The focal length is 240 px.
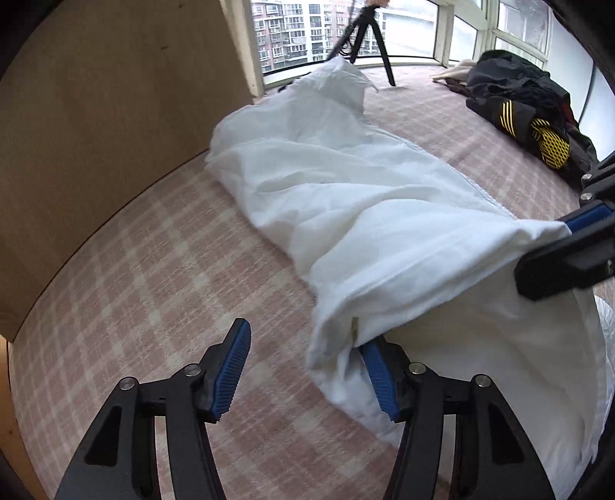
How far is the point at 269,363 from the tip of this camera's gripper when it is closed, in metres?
0.037

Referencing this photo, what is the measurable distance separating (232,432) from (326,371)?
0.072m

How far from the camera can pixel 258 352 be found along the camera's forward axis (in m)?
0.139

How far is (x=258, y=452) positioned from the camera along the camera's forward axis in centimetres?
10.3

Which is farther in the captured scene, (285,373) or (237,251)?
(237,251)

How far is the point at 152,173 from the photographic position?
0.235 m

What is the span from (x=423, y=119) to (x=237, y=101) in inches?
11.76

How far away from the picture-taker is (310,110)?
235mm

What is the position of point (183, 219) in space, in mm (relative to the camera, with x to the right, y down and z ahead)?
(-116, -38, 201)

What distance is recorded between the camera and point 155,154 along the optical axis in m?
0.225

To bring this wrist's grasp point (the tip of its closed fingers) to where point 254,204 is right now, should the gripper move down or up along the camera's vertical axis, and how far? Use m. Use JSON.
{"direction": "up", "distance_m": 0.078}

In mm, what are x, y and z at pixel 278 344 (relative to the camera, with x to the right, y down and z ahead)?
(-16, 53, 141)

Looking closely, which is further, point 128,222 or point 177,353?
point 128,222

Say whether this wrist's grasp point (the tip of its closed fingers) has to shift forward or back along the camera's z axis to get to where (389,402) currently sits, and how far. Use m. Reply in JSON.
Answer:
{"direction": "back", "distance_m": 0.065}

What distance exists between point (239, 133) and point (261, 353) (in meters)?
0.202

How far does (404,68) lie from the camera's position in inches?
22.11

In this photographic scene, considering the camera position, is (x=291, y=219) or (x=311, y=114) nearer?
(x=291, y=219)

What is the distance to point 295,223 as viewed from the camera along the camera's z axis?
149 mm

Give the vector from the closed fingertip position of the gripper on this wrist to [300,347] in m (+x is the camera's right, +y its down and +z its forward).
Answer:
(-0.003, 0.020, 0.010)

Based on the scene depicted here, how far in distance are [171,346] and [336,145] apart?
0.781 ft

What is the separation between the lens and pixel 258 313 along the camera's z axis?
15.3cm

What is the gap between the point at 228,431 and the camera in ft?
0.360

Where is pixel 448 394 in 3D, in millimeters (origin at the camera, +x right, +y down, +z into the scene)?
(50, 46, 61)

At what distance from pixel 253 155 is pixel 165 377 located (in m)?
0.189

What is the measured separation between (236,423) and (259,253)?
0.123 meters
